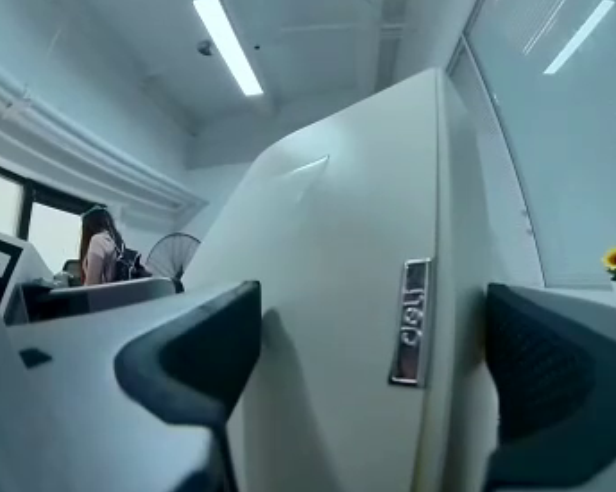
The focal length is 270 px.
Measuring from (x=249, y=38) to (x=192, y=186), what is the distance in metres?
2.058

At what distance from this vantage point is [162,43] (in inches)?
83.09

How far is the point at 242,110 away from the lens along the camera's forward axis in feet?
11.377

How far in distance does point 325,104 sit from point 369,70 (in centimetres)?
86.1

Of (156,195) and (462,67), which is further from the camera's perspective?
(156,195)

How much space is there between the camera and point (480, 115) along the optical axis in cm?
122.3

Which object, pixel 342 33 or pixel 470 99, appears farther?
pixel 342 33

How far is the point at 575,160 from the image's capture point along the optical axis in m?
0.646

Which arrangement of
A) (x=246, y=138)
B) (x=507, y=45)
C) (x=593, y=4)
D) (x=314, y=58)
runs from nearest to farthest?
(x=593, y=4) < (x=507, y=45) < (x=314, y=58) < (x=246, y=138)

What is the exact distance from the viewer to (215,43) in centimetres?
166.7

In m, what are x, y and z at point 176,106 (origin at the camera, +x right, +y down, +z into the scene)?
(-1.796, -1.670, 3.148)

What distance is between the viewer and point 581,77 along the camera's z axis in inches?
19.02

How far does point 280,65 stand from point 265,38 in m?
0.574

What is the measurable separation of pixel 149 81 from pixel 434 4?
3.067m

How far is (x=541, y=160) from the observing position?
0.832 m

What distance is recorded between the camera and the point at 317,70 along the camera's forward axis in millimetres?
2847

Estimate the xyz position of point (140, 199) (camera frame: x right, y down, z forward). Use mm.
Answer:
(-1837, -401, 2845)
